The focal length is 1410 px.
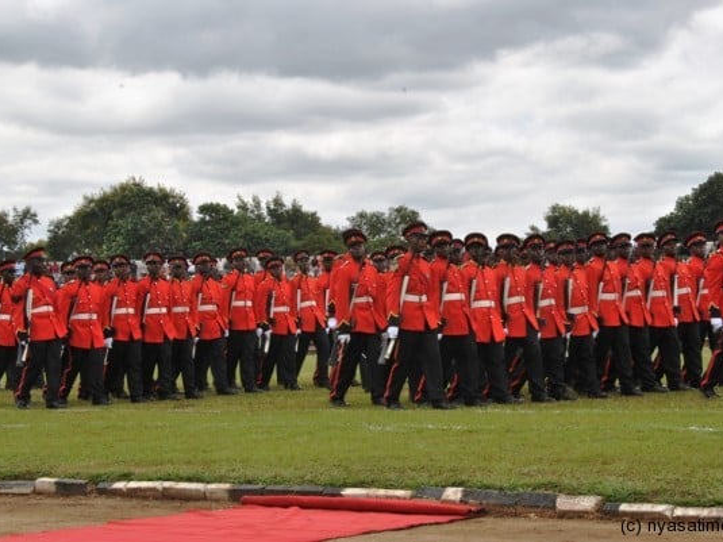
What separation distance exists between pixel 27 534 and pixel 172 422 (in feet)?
21.9

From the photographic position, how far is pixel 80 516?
10.5 metres

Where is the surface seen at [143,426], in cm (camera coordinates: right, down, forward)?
(-239, 171, 1558)

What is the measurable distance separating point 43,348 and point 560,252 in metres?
7.32

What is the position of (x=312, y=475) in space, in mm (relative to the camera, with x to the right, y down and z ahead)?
(-387, 1625, 11263)

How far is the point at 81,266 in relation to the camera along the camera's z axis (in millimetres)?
20644

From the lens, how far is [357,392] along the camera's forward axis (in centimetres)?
2161

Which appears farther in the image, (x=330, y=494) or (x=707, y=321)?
(x=707, y=321)

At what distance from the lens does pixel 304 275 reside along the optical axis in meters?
24.2

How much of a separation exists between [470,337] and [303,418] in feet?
9.81

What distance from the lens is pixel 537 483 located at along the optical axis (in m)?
10.3

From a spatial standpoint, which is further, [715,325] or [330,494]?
[715,325]

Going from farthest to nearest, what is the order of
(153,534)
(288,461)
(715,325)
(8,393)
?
(8,393) > (715,325) > (288,461) > (153,534)

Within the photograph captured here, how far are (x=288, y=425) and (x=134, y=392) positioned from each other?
685 cm

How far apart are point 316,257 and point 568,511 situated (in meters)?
16.4

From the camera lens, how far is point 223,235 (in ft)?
218

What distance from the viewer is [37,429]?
1590 centimetres

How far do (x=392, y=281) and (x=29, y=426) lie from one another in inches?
184

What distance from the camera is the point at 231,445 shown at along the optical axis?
1327 cm

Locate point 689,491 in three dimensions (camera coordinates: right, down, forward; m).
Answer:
(2.24, 1.51, 9.64)

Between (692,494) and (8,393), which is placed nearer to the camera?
(692,494)

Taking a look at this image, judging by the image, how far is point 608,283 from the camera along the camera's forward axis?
1943cm

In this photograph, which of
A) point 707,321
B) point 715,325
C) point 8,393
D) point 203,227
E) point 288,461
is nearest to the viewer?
point 288,461
